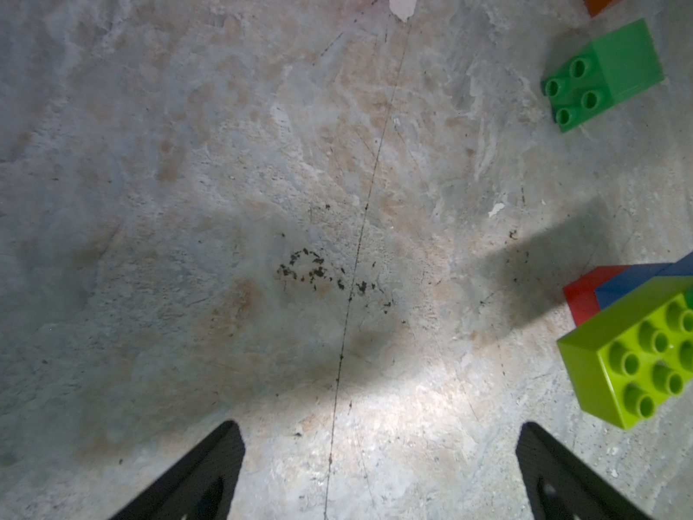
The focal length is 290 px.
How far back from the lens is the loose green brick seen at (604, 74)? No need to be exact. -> ~15 centimeters
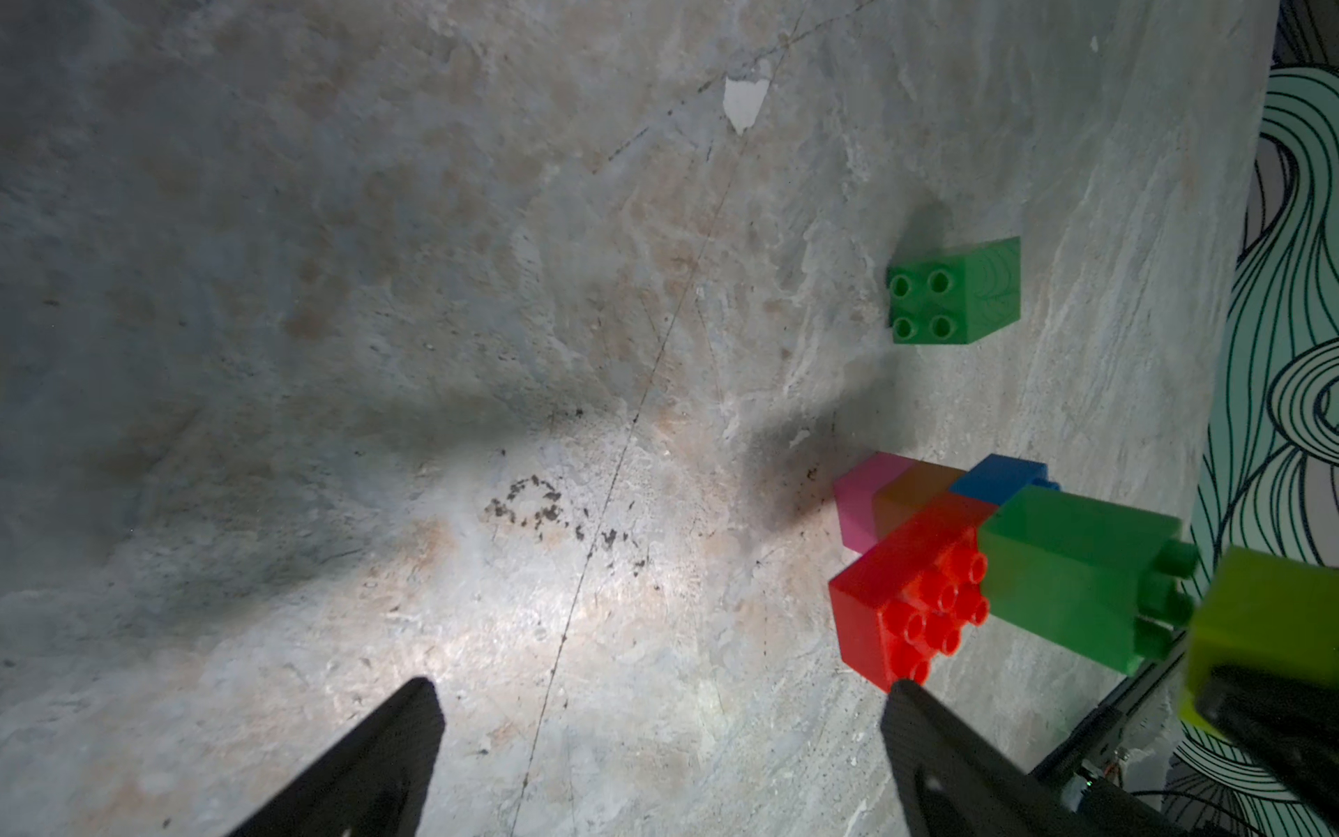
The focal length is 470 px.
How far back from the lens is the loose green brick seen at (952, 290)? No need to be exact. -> ~18 centimeters
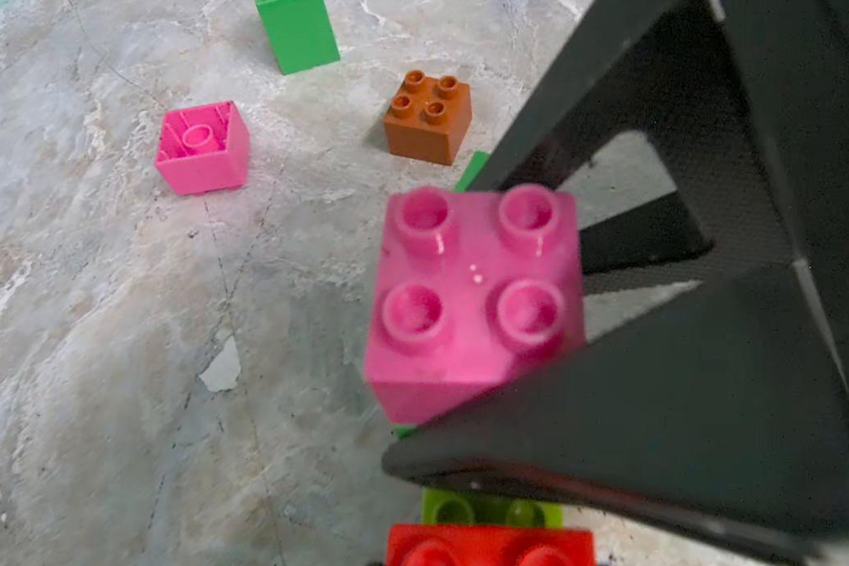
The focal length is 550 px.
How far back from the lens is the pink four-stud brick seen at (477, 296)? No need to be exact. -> ~8 centimeters
